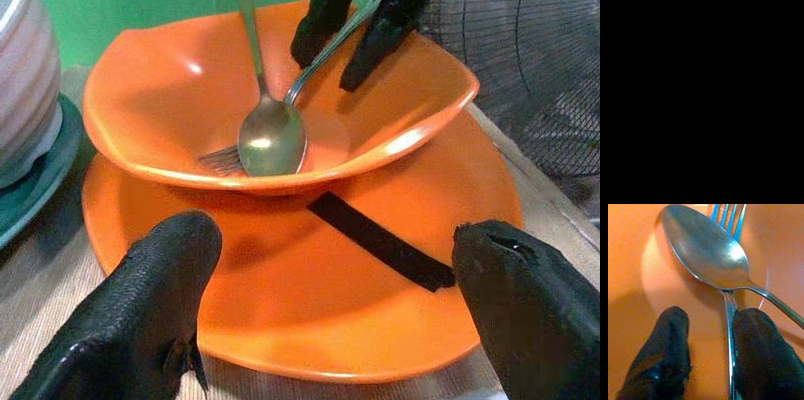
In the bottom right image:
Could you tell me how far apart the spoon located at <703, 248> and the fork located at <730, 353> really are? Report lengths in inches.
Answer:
Around 2.4 inches.
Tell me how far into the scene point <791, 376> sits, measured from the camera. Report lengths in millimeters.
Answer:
It's roughly 62 millimeters from the lens.
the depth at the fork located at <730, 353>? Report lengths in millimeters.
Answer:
105 millimeters from the camera.
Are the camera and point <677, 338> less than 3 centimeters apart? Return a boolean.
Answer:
False
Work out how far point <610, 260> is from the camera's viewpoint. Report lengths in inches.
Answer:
Point <610, 260> sits about 4.6 inches away.
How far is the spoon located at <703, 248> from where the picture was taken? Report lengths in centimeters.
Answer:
12.8 centimeters from the camera.
